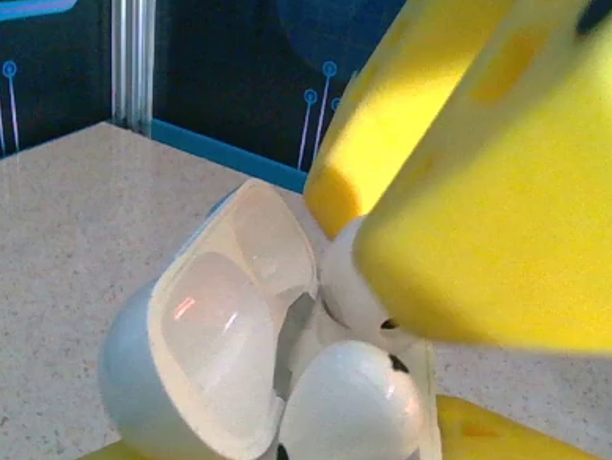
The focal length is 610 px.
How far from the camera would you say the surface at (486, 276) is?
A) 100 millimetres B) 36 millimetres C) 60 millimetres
C
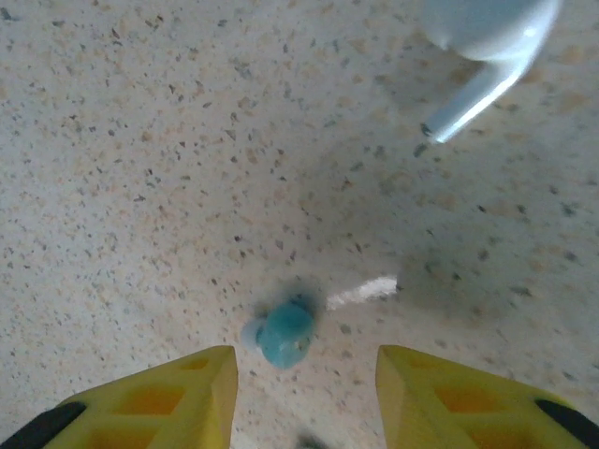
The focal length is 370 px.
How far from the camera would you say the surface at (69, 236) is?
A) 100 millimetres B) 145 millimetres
B
